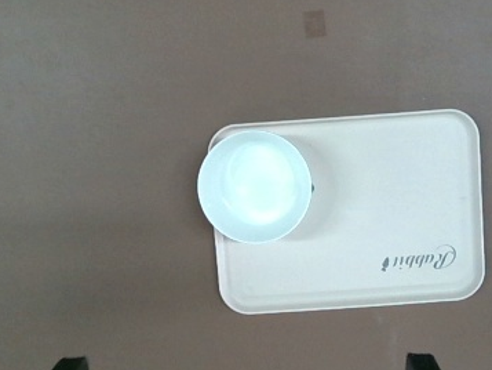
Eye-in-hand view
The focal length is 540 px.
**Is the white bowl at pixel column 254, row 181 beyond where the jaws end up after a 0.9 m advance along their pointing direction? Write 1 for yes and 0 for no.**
0

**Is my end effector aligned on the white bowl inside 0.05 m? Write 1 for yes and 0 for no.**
1

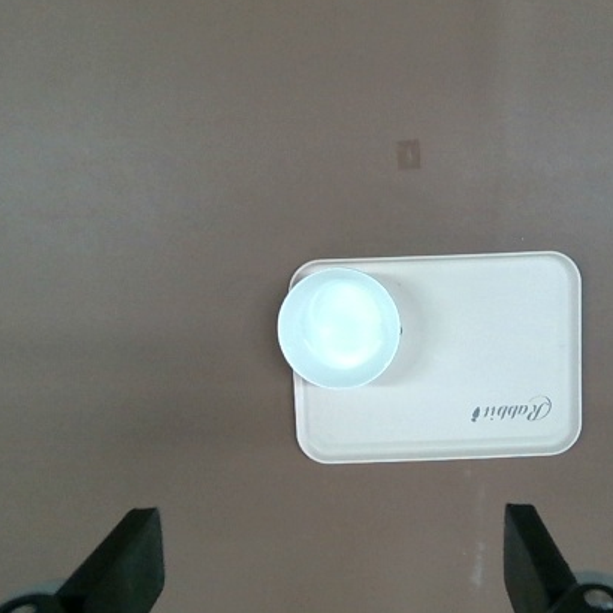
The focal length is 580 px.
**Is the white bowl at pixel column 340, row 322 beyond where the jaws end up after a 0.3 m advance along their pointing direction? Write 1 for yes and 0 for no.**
1

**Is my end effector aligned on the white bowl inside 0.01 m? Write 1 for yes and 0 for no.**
0

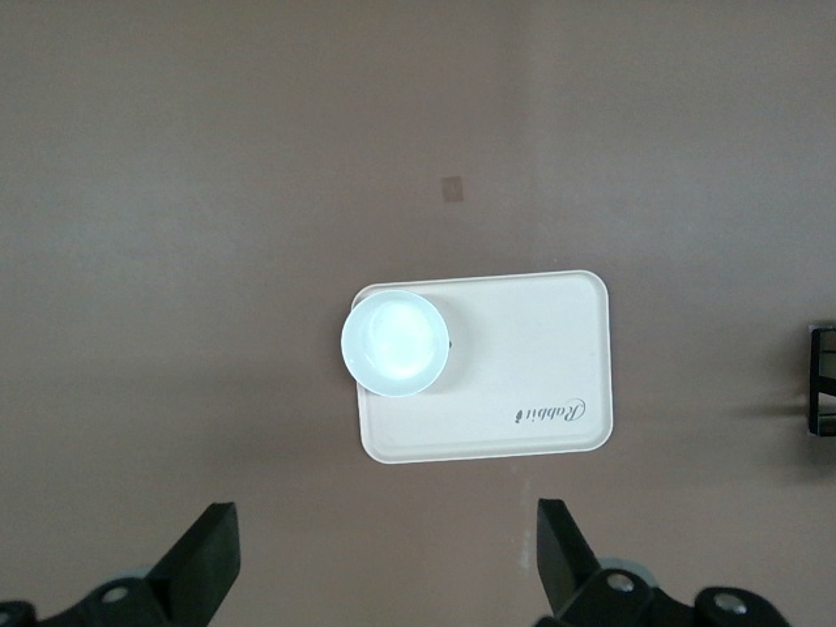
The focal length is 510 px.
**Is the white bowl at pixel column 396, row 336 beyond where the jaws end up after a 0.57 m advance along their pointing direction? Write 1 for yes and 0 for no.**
0

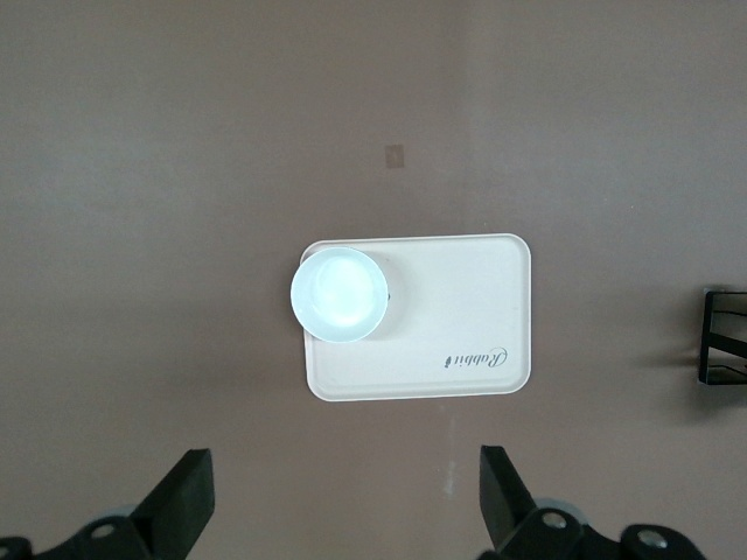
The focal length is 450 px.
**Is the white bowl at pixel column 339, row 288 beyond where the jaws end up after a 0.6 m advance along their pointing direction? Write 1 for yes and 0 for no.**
0

